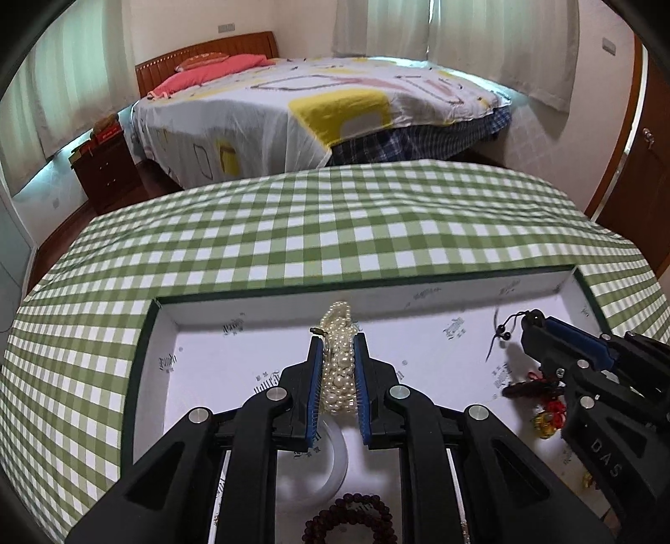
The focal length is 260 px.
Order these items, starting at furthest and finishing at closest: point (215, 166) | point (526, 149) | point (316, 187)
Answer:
point (526, 149)
point (215, 166)
point (316, 187)

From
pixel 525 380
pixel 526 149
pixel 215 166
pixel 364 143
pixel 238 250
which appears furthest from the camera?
pixel 526 149

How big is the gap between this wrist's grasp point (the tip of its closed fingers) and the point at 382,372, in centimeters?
4.5

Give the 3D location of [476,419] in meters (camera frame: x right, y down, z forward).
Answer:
(0.040, 0.041, 0.059)

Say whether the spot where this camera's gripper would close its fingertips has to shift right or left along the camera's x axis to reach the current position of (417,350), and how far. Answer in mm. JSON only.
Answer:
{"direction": "right", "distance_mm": 49}

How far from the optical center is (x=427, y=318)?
0.164 m

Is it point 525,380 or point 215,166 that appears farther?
point 215,166

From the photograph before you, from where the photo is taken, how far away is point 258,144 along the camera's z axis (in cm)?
37.6

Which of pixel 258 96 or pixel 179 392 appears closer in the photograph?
pixel 179 392

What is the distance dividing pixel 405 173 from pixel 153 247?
317 millimetres

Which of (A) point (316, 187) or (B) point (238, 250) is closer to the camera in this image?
(B) point (238, 250)

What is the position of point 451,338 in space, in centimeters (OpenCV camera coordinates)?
(7.4, 3.9, 15.4)

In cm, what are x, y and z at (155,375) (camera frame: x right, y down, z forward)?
(-11.5, 6.0, 12.3)

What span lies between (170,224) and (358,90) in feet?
1.264

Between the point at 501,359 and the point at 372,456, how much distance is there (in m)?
0.105

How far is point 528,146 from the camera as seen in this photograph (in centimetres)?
105.1

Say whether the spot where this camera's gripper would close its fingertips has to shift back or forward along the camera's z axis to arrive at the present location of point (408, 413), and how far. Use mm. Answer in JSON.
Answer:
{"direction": "back", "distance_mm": 65}

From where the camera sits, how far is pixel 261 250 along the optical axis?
0.209 meters

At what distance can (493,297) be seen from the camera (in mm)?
166

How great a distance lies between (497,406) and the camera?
123 millimetres

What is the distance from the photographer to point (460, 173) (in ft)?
1.052

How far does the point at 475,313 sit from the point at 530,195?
305 millimetres

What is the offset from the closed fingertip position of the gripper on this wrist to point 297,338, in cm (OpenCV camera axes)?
(-2.6, 0.2, 2.6)

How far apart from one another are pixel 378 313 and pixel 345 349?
4.8 cm

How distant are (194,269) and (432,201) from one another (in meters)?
0.261

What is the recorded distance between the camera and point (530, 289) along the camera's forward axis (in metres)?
0.165

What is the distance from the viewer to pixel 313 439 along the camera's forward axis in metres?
0.063
